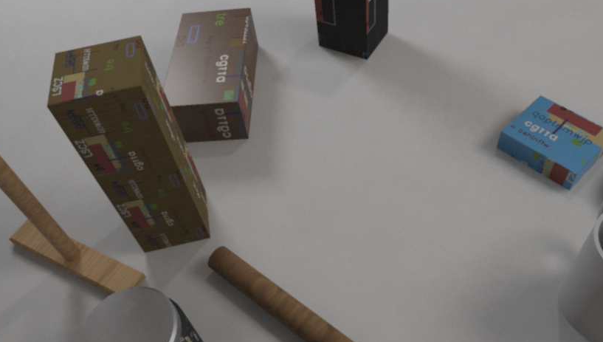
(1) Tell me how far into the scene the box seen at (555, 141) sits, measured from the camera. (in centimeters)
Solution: 54.6
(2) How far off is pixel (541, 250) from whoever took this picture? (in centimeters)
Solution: 50.2
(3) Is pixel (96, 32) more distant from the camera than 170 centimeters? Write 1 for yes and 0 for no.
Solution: 0
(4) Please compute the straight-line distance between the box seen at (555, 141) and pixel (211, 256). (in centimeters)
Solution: 36.4
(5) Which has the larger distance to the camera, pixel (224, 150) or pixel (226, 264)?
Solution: pixel (224, 150)
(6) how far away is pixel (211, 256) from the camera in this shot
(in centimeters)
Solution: 50.9
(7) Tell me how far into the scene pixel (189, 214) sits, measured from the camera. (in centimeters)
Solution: 51.3
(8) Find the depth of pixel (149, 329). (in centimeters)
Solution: 38.6
